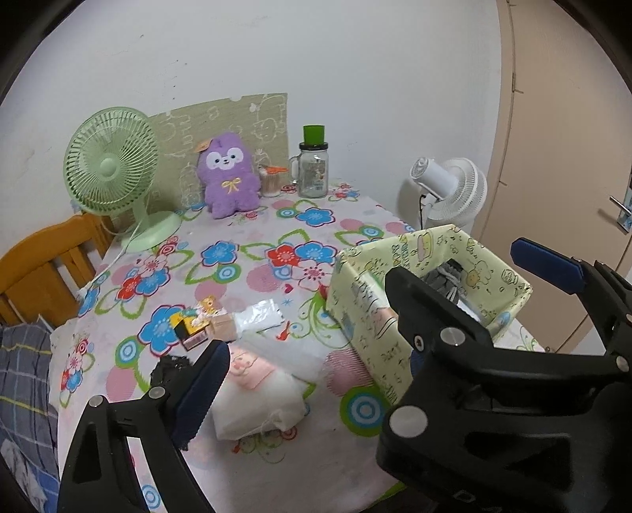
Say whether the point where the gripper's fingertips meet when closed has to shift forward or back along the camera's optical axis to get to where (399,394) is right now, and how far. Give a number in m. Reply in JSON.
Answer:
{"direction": "forward", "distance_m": 0.055}

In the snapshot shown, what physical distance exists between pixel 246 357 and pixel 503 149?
1352mm

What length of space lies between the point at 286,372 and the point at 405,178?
34.07 inches

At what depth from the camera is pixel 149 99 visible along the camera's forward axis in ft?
1.227

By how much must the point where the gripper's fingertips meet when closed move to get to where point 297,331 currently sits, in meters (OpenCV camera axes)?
(-0.026, 0.034, 0.164)

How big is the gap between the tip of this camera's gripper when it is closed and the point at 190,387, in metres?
0.074

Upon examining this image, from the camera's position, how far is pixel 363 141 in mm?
704

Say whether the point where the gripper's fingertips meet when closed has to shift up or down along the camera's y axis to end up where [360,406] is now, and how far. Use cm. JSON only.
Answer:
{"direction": "down", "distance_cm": 9.8}

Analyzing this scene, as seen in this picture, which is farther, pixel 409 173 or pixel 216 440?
pixel 409 173

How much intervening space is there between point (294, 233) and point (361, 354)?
29.4 centimetres

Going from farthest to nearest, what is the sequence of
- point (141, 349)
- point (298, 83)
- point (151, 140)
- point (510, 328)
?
point (298, 83)
point (151, 140)
point (510, 328)
point (141, 349)

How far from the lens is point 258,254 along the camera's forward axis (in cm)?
41.5

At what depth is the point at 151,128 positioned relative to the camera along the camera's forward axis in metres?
0.305

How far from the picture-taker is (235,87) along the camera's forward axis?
0.460 meters

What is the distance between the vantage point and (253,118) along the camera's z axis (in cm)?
53.8

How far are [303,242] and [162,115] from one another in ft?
1.665

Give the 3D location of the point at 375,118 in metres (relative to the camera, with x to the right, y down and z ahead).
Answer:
(0.186, -0.516, 0.662)

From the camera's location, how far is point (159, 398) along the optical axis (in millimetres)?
64

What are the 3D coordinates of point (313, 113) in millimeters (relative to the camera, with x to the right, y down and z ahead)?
(-14, -470, 591)

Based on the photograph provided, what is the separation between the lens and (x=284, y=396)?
20.8 centimetres

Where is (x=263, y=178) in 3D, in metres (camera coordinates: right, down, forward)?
(-0.141, -0.251, 0.579)

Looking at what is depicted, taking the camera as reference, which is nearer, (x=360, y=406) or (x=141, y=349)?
(x=360, y=406)

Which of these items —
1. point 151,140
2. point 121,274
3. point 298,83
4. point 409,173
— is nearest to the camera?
point 151,140

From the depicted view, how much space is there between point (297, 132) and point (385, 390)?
0.671 meters

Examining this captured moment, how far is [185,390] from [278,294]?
271mm

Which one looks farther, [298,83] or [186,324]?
[298,83]

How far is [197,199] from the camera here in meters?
0.609
